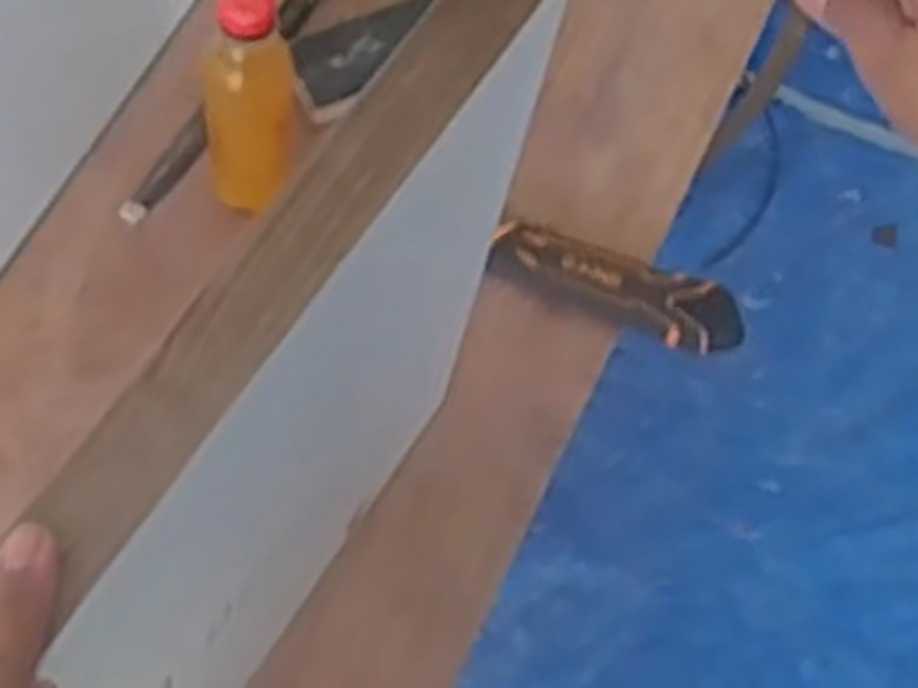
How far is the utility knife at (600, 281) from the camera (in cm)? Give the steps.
Edge pixels: (490, 249), (744, 332)
Real size across the line of sight: about 16.6 cm
Size in the image = sqrt((744 - 490)^2 + (332 - 249)^2) = 267 px
Focal length: about 1380 px
Distance = focal length * real size / size in the image = 1380 * 16.6 / 267 = 85.8 cm
